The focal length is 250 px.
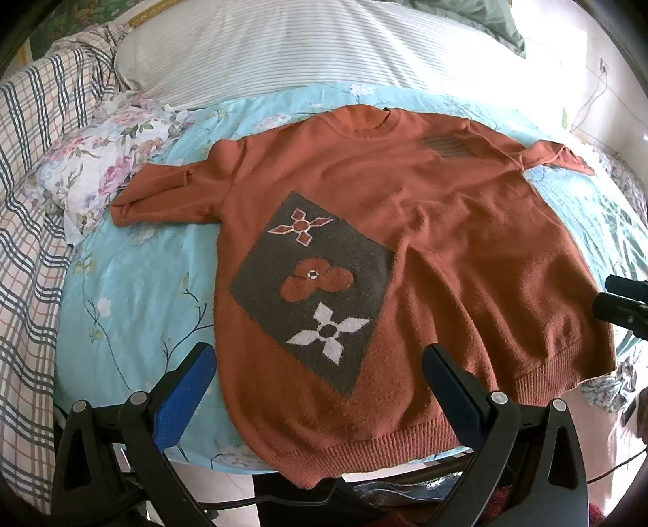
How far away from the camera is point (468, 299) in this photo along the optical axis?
214 mm

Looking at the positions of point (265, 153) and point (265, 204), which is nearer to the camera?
point (265, 204)

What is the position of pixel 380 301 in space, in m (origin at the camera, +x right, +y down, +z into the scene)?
(0.054, 0.026, 0.220)

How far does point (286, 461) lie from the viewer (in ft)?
0.56

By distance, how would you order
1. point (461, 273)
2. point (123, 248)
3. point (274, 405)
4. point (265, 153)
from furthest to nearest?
point (265, 153) → point (123, 248) → point (461, 273) → point (274, 405)

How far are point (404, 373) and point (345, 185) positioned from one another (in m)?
0.24

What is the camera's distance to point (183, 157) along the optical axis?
0.42 m

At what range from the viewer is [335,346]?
0.20m

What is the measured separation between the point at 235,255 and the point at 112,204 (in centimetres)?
31.4

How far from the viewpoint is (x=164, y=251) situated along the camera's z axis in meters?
0.29

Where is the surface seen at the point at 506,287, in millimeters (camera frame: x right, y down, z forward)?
(193, 15, 206)

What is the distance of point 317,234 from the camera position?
0.893 ft

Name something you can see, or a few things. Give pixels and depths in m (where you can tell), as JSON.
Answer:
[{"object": "light blue floral sheet", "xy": [134, 292], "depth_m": 0.254}, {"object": "orange knit sweater", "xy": [446, 251], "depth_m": 0.253}, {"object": "floral cloth", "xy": [101, 162]}, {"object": "plaid blanket", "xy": [28, 227]}, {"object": "white striped pillow", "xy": [304, 45]}]

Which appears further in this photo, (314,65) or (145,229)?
(314,65)

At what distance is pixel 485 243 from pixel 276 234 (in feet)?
0.81

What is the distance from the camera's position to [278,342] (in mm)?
205

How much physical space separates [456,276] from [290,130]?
0.37 metres

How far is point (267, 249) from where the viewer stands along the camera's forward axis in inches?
10.38
